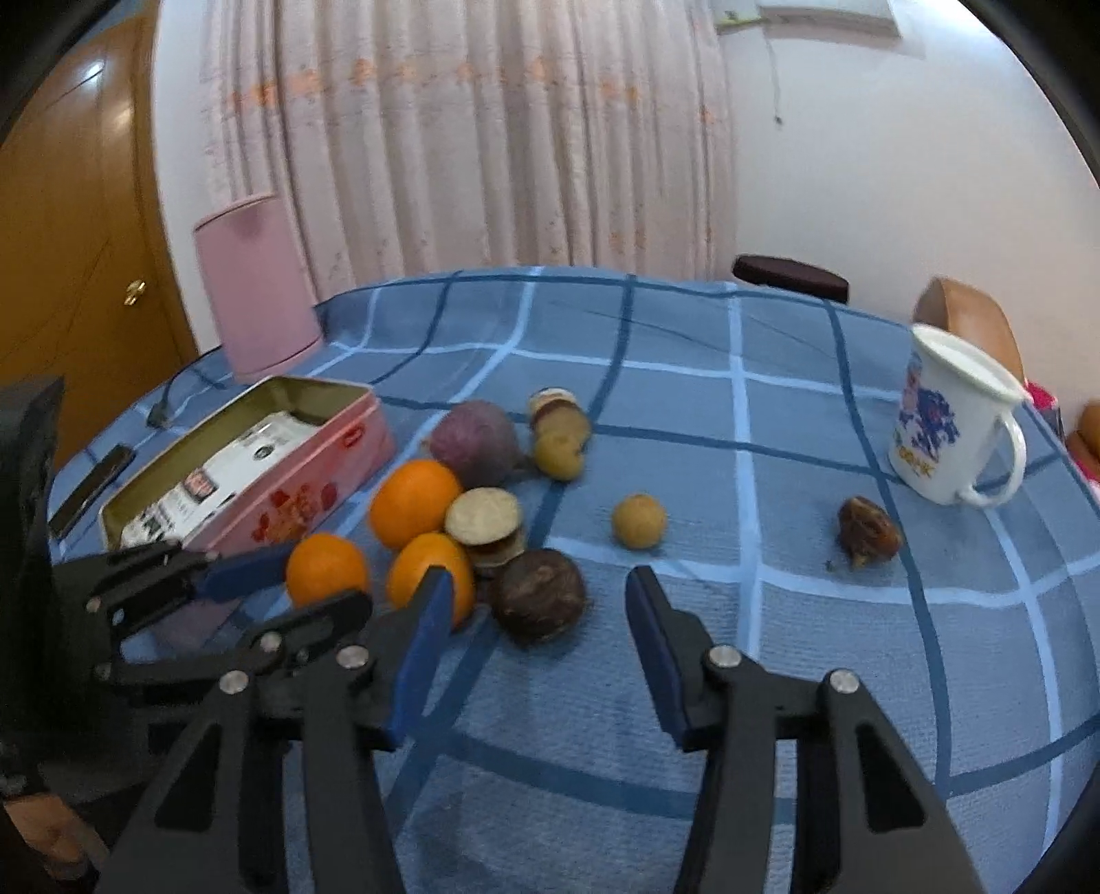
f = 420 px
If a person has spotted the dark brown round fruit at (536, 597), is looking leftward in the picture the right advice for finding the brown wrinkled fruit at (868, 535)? no
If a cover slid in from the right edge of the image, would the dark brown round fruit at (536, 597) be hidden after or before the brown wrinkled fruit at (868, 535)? after
